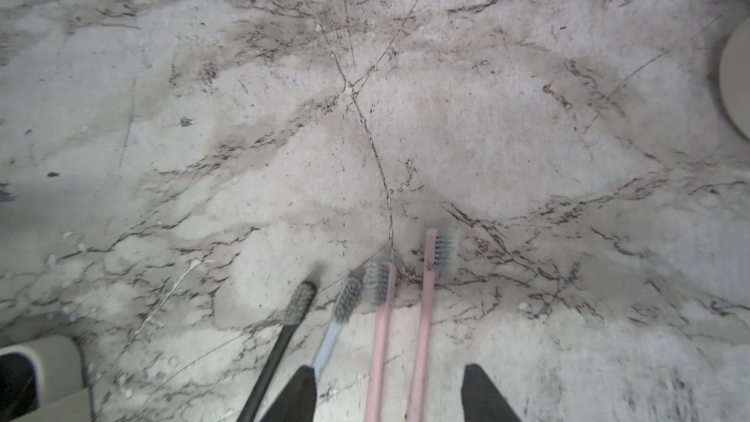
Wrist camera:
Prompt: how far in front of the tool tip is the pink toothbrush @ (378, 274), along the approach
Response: 7.6 cm

